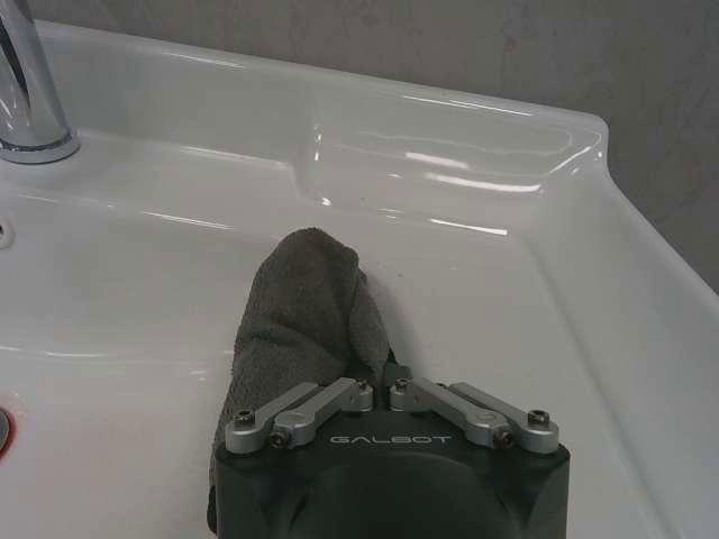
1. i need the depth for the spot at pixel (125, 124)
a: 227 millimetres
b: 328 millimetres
b
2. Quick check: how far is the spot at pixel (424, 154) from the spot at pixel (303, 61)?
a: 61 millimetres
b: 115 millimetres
b
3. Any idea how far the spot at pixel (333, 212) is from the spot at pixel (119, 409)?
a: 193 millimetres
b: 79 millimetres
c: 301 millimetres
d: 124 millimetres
a
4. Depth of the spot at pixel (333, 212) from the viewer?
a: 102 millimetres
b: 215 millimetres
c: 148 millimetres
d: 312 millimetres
d
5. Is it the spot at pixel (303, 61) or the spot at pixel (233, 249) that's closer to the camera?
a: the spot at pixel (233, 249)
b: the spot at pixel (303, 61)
a
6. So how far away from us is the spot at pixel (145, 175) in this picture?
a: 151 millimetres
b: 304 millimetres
b
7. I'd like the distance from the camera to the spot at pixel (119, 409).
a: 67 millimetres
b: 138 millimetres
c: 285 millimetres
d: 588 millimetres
c
